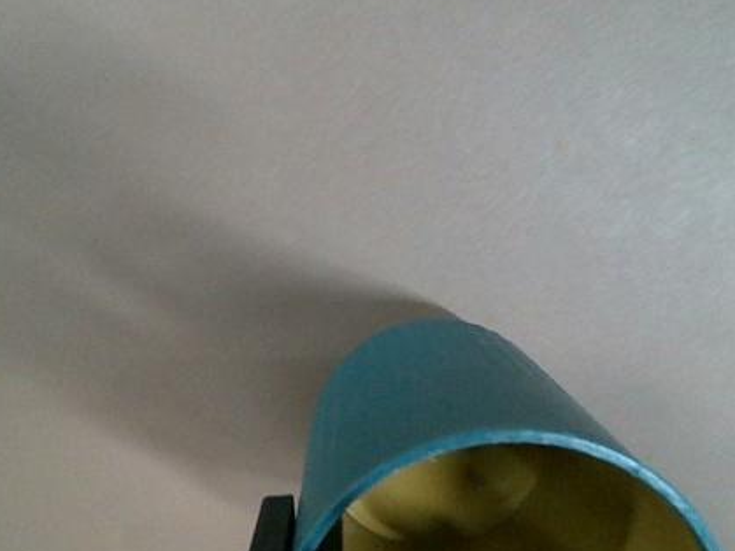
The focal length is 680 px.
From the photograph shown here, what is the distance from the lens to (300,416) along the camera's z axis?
0.231m

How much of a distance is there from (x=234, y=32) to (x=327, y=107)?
0.035m

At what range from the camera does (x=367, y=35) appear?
204 mm

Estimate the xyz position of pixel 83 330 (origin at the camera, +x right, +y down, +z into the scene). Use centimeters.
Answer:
(-9.5, 1.8, 22.3)

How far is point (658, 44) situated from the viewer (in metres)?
0.208

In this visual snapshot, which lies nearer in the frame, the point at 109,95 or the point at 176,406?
the point at 109,95

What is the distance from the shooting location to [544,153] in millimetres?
214

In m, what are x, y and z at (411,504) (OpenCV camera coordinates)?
(0.014, 0.074, 0.219)

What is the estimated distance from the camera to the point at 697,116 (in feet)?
0.700

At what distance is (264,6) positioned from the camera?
20.1 cm

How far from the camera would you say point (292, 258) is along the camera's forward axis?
8.64 inches

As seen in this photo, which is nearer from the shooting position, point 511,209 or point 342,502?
point 342,502

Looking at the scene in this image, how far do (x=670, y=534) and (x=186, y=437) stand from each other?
154 mm

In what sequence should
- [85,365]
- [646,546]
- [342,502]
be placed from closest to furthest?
[342,502] → [646,546] → [85,365]

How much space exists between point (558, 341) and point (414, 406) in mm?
104

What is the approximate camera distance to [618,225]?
0.723ft

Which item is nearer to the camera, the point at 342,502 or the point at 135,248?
the point at 342,502

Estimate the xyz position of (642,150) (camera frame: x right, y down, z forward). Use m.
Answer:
(0.086, -0.039, 0.215)

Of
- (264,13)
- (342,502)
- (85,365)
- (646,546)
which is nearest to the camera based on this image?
(342,502)

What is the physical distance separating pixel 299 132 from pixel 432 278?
6.3cm

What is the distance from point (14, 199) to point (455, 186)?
140 millimetres

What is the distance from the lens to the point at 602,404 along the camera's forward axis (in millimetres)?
234

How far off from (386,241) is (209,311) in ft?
0.205
